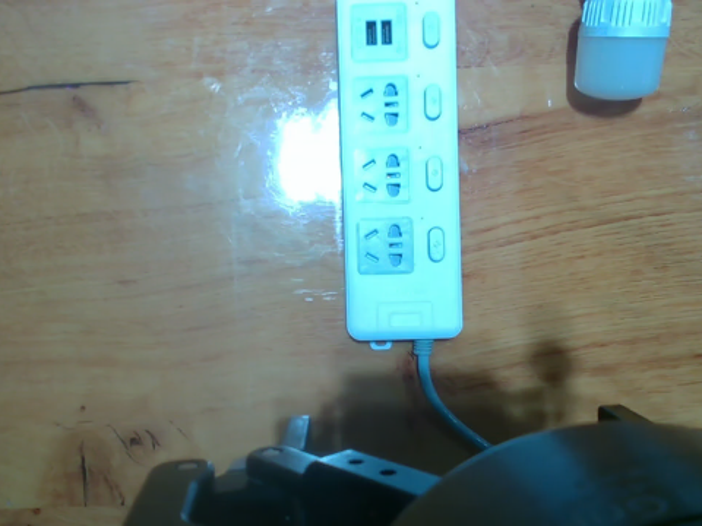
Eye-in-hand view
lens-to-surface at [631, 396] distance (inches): 17.0
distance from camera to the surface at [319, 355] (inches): 16.8
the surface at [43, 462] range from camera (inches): 16.7
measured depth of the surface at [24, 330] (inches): 16.6
